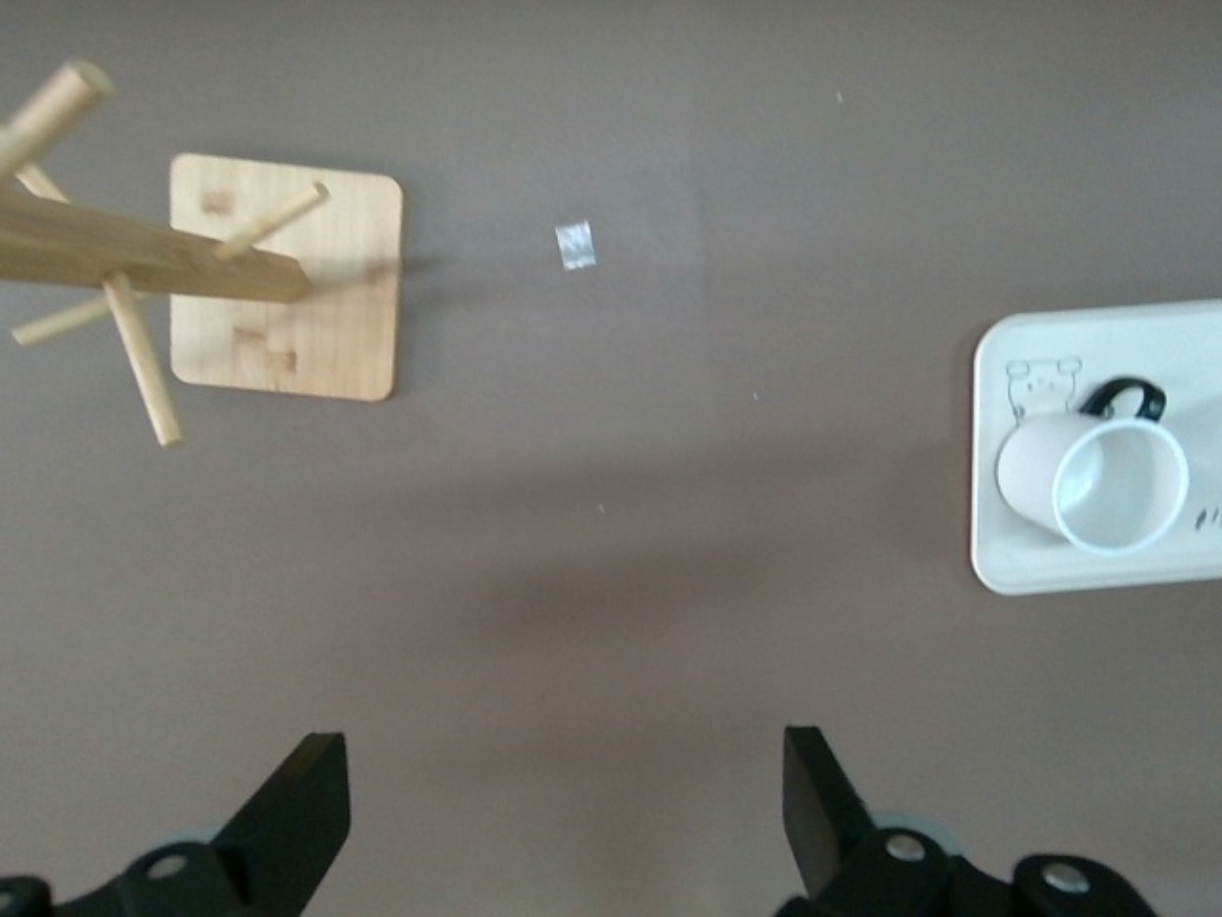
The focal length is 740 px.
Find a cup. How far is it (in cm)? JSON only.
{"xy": [1093, 476], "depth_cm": 58.5}
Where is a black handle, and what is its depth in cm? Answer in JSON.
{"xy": [1100, 400], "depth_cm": 56.3}
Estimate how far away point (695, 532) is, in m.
0.579
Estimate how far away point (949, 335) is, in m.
0.560
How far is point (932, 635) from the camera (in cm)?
60.3
